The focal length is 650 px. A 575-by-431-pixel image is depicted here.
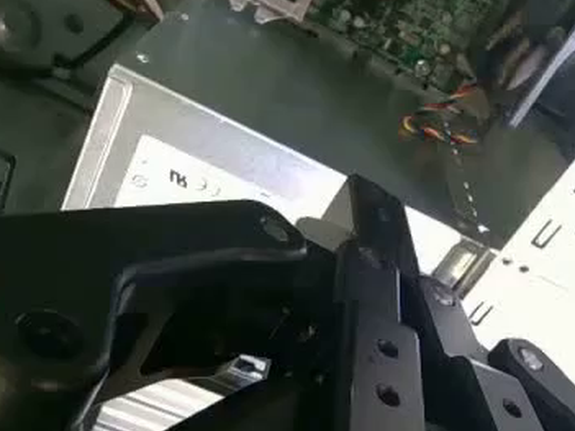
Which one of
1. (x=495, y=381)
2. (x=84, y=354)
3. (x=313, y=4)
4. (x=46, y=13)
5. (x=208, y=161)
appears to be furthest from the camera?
(x=46, y=13)

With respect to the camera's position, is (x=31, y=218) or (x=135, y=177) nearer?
(x=31, y=218)

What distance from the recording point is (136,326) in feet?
0.305

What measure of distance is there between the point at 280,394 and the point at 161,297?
0.87 inches

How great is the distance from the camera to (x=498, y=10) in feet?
0.887

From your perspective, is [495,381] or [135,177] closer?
[495,381]

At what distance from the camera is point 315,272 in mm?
113

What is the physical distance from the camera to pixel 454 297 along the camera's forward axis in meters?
0.124

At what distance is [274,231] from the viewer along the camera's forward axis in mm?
111

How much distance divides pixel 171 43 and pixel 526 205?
0.456 feet

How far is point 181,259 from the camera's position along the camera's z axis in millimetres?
94

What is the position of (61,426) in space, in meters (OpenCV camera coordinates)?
(-0.024, 0.023, 0.071)

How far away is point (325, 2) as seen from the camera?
0.328 m

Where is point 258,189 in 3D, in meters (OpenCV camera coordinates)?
(-0.010, -0.009, 0.224)

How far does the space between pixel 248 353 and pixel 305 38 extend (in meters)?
0.248

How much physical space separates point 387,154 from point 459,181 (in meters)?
0.036

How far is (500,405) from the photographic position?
0.287 feet

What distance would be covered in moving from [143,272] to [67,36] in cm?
30.7

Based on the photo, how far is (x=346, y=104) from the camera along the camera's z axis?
0.911 ft

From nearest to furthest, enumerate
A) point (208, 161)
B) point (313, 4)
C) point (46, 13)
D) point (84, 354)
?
point (84, 354)
point (208, 161)
point (313, 4)
point (46, 13)

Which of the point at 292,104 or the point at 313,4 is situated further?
the point at 313,4

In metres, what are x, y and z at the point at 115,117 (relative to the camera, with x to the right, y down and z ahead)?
(-0.055, -0.032, 0.215)

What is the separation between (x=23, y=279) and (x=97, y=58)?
31.1cm
